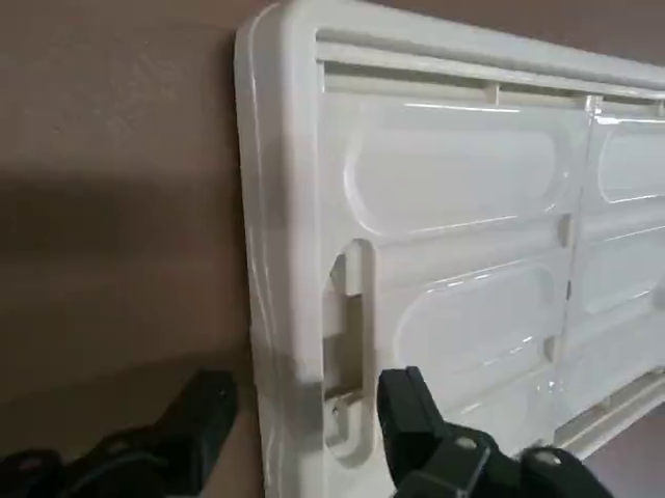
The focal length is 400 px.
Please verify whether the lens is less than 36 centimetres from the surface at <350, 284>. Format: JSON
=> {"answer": true}
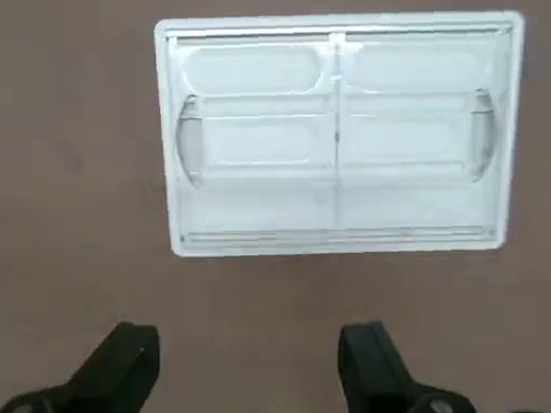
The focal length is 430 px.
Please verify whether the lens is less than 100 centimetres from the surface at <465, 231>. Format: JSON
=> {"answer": true}
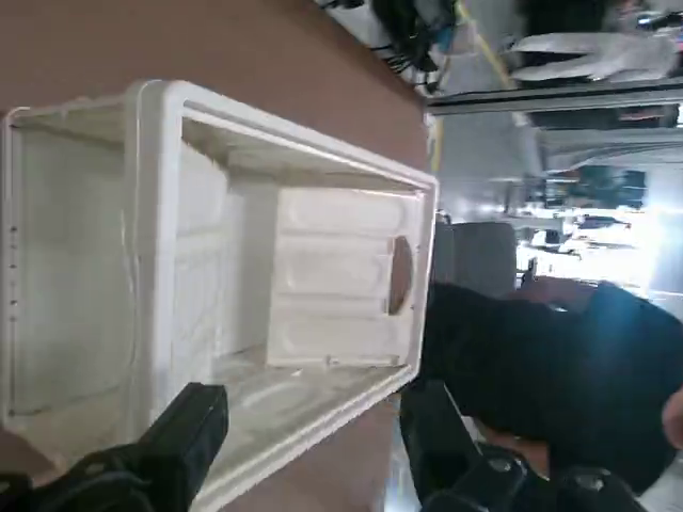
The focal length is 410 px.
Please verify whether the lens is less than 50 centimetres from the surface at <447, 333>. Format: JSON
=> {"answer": false}
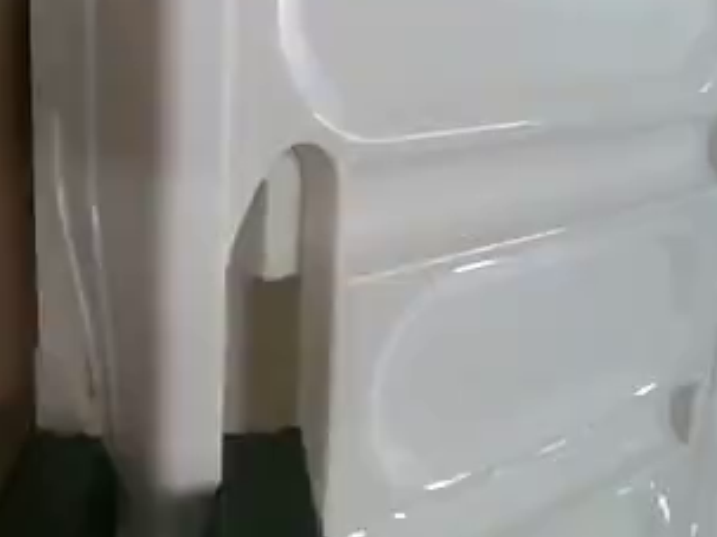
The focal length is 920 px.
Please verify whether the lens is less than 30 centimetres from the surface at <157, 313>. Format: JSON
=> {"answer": true}
